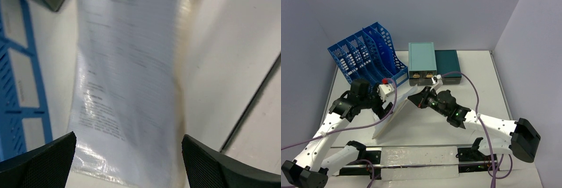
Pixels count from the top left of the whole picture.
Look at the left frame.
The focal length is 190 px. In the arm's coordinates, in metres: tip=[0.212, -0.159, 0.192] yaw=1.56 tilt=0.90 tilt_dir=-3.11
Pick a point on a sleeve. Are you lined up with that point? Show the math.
Sleeve: at (126, 95)
Where the gripper would land, going straight down: (138, 126)
Gap right in the picture ≈ -0.022 m
Gap up in the picture ≈ 0.057 m
Picture right, in the arm's axes = (cos(yaw), sin(yaw)) = (cos(1.56), sin(1.56)) = (0.011, 1.000)
Picture up, in the arm's axes = (-sin(yaw), cos(yaw)) = (-1.000, 0.011)
Move = gap right × picture right + gap up × picture up = -0.022 × (0.011, 1.000) + 0.057 × (-1.000, 0.011) = (-0.057, -0.021) m
Target = tip + move = (0.212, -0.159) + (-0.057, -0.021) = (0.155, -0.180) m
Distance to move = √((-0.057)² + (-0.021)²) = 0.061 m
Lined up (within 0.02 m)? 0.061 ≥ 0.02, so no
